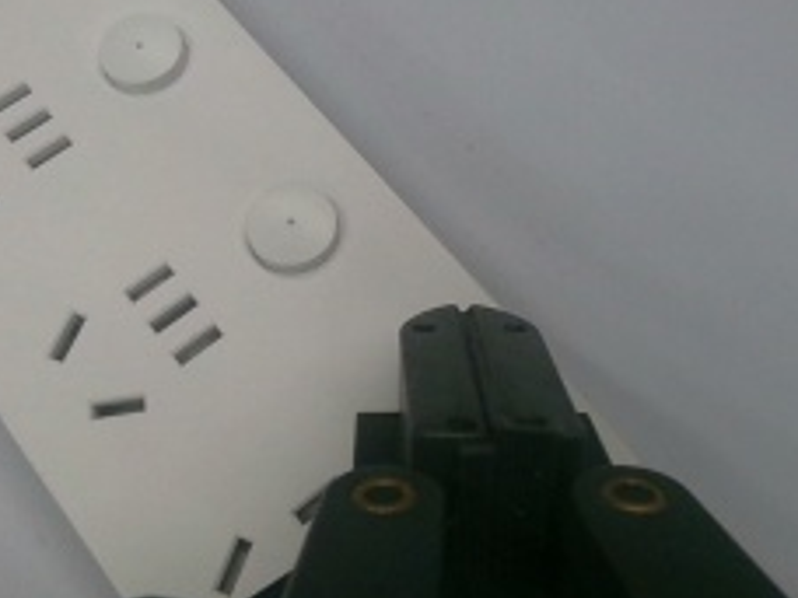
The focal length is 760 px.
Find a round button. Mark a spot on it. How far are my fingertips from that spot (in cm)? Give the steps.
Where the fingertips would meet: pixel (440, 372), depth: about 11.2 cm
Round button: pixel (292, 215), depth: about 11.6 cm
Forward = object depth - fingertip depth = 11.6 - 11.2 = 0.4 cm
Right of the fingertips: about -2.2 cm
Down from the fingertips: about -2.4 cm
Straight-line distance = sqrt(forward^2 + right^2 + down^2) = sqrt(0.4^2 + (-2.2)^2 + (-2.4)^2) = 3.3 cm
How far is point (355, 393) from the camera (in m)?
0.108
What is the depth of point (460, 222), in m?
0.152
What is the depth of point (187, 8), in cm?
13.0
